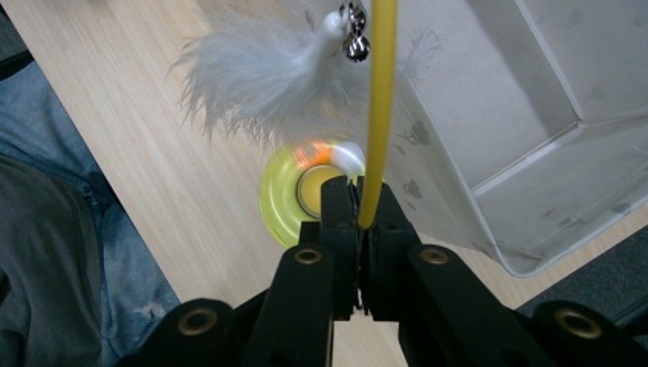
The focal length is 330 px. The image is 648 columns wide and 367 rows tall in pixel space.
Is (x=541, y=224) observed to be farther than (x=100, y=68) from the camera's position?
No

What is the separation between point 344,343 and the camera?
409 millimetres

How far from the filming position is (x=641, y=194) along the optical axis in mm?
232

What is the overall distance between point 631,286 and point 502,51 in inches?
45.82

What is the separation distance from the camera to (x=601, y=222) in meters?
0.228

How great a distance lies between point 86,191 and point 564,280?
132.0 cm

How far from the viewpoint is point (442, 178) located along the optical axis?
233mm

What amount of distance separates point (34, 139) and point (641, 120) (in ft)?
2.259

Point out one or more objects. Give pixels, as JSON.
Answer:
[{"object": "thin yellow wire", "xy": [379, 92]}, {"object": "white feather", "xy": [260, 72]}, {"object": "small bell", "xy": [352, 48]}]

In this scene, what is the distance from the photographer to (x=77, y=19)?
0.391 meters

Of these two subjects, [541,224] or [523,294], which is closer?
[541,224]

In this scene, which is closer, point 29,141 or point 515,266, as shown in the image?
point 515,266

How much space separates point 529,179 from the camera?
37.2 cm

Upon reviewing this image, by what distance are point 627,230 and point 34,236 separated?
71.3cm

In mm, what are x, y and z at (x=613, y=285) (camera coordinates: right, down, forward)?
(962, 338, 1094)

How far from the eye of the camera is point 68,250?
37.3 centimetres

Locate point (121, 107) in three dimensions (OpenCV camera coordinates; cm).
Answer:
(-24.0, -9.0, 39.3)

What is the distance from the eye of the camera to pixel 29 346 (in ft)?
1.209
